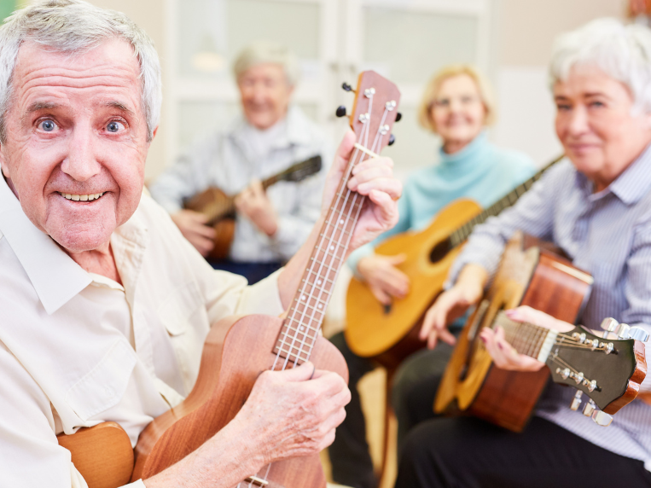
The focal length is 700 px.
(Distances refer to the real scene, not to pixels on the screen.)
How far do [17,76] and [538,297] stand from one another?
104 cm

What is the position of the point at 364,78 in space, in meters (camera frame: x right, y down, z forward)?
(0.06, -0.27, 1.18)

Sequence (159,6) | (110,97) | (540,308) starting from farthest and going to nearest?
1. (159,6)
2. (540,308)
3. (110,97)

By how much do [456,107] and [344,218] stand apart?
1.52 m

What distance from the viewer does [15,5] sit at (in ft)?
10.8

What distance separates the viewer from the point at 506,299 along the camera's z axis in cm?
159

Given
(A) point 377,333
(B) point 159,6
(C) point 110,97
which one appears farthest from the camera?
(B) point 159,6

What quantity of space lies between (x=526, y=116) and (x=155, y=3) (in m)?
2.43

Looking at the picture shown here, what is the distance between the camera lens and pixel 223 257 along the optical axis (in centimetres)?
264

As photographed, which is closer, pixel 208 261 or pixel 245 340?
pixel 245 340

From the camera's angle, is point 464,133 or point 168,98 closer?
point 464,133

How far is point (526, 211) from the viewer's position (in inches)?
75.3

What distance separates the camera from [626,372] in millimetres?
981

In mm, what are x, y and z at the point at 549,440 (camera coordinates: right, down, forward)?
(456, 402, 1451)

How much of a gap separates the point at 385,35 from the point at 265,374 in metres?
3.65

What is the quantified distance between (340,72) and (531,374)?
3.11 metres

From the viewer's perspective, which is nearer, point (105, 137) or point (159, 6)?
point (105, 137)

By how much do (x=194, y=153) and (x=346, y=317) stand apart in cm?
99

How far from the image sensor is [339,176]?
1.21 metres

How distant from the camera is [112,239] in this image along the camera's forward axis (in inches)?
44.4

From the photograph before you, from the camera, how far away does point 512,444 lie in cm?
146

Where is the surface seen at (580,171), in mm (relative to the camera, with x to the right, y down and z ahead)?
(573, -163, 1624)

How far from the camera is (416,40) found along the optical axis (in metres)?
4.44
